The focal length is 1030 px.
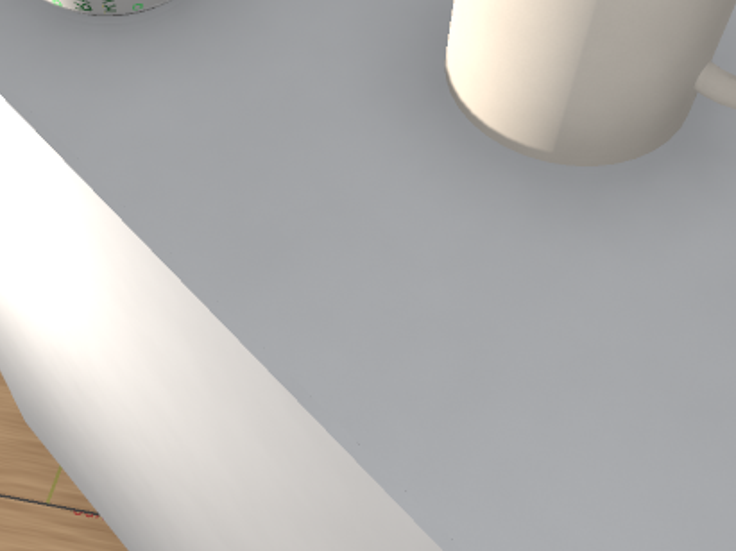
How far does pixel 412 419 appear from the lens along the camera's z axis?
0.943 ft

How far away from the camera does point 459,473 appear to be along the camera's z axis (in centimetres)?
27.9

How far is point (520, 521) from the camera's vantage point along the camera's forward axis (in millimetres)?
271

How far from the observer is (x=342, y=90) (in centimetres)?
36.2

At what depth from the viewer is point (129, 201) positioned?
1.078 ft

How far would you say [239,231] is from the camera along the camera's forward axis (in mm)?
323
